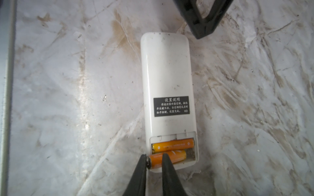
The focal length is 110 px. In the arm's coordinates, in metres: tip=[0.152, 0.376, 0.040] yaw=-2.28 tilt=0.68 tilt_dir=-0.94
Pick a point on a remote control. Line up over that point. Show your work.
Remote control: pixel (166, 76)
Spot straight below the gripper: (153, 159)
Offset right in the image ≈ 0.014 m
Offset up in the image ≈ 0.073 m
Image right, in the arm's axes = (cos(yaw), sin(yaw)) = (cos(-2.28), sin(-2.28)) = (-0.651, -0.759)
Image up, in the arm's axes = (-sin(yaw), cos(yaw)) = (0.759, -0.651)
Move = offset right × image right + offset up × image up = 0.014 × (-0.651, -0.759) + 0.073 × (0.759, -0.651) = (0.046, -0.058) m
New position = tip + move = (0.152, 0.376) + (0.046, -0.058) = (0.198, 0.318) m
Length of the move = √(0.046² + (-0.058)²) = 0.074 m
Lined up already (within 0.02 m)? 0.074 ≥ 0.02, so no
